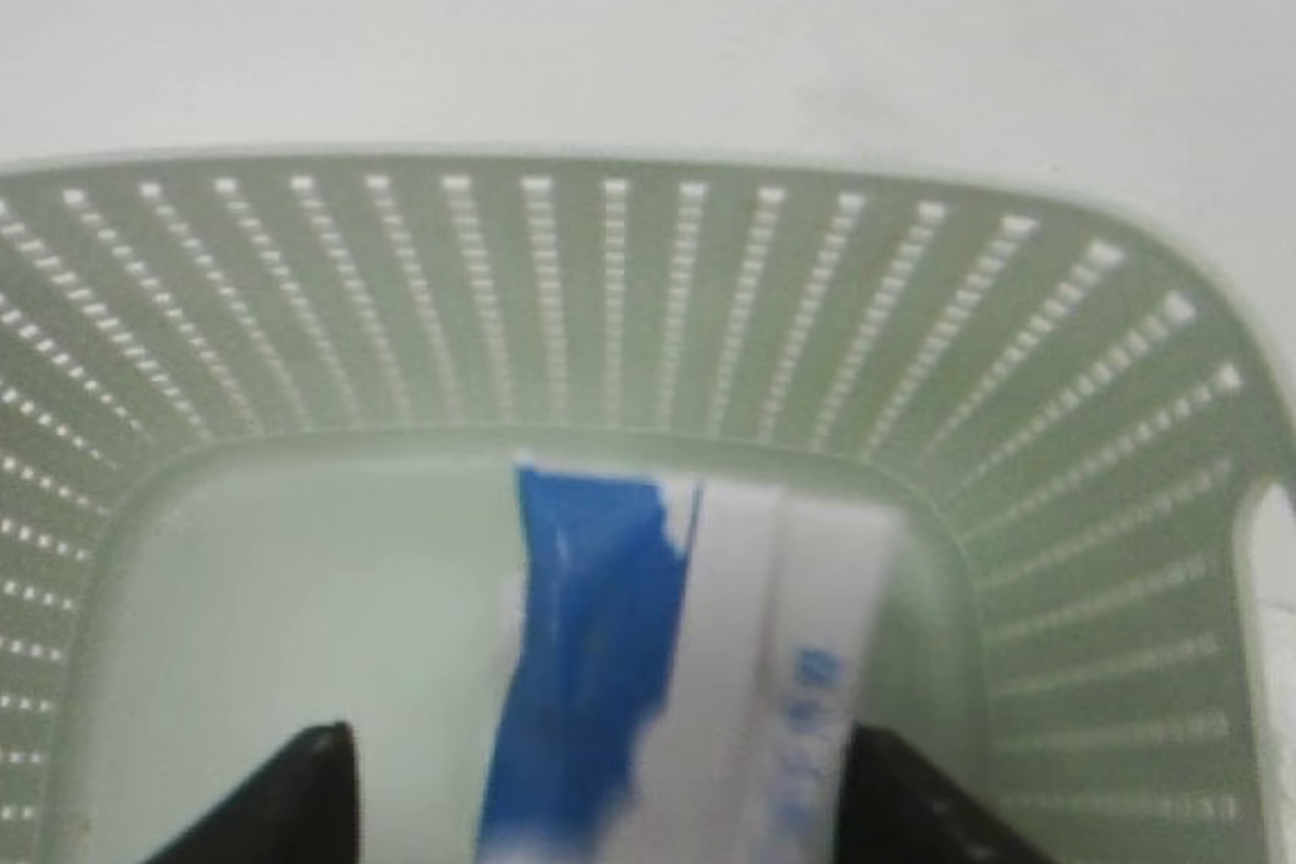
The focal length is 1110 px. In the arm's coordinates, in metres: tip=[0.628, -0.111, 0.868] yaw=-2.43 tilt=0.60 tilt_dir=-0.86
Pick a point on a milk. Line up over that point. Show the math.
Milk: pixel (684, 726)
Going straight down, the gripper lands at: (587, 804)
Gap right in the image ≈ 0.019 m
Gap up in the image ≈ 0.015 m
Image right, in the arm's axes = (cos(yaw), sin(yaw)) = (cos(-2.43), sin(-2.43)) = (-0.757, -0.653)
Image up, in the arm's axes = (-sin(yaw), cos(yaw)) = (0.653, -0.757)
Move = gap right × image right + gap up × image up = 0.019 × (-0.757, -0.653) + 0.015 × (0.653, -0.757) = (-0.005, -0.024) m
Goal = tip + move = (0.628, -0.111) + (-0.005, -0.024) = (0.623, -0.135) m
Length of the move = √((-0.005)² + (-0.024)²) = 0.025 m
Lined up to begin with (within 0.02 m)? 0.025 ≥ 0.02, so no
